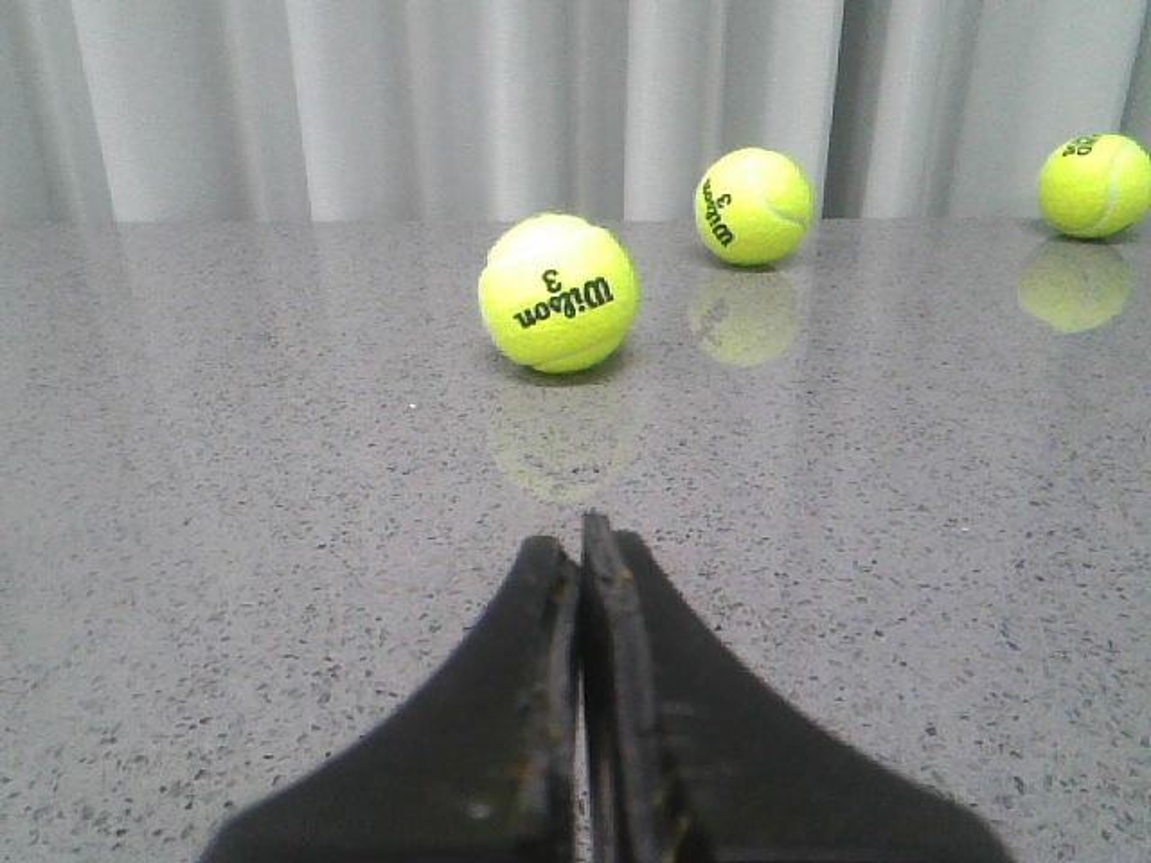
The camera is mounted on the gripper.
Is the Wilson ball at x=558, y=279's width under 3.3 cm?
No.
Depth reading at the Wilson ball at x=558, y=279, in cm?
The Wilson ball at x=558, y=279 sits about 36.4 cm away.
